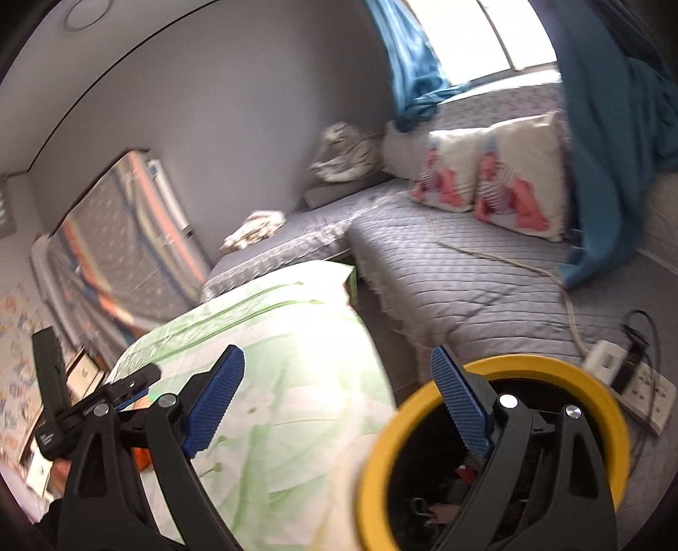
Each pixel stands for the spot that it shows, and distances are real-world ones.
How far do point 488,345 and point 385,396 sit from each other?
20.1cm

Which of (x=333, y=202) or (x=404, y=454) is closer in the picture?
(x=404, y=454)

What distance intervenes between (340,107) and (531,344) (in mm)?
2326

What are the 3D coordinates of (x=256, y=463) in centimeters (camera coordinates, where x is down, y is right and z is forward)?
(20.1, -8.8, 21.4)

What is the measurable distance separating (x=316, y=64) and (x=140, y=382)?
2.574 meters

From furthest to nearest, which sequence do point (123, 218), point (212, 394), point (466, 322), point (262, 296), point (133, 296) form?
point (133, 296), point (123, 218), point (262, 296), point (466, 322), point (212, 394)

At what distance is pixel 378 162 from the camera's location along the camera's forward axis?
1.994 m

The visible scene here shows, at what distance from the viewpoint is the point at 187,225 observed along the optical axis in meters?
2.111

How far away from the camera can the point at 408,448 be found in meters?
0.218

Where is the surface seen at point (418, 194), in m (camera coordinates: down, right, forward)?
(-0.384, 0.378, 1.159)

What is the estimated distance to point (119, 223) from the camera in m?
1.509

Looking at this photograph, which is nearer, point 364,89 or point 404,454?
point 404,454

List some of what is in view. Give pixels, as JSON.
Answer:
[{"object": "white power strip", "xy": [632, 390]}]

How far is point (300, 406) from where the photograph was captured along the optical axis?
0.913ft

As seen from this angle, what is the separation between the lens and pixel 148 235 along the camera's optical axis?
1.610 meters

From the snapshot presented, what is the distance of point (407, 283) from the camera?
659 mm

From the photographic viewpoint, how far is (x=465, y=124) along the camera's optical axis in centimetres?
98.2

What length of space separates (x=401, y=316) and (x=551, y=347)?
1.534 feet
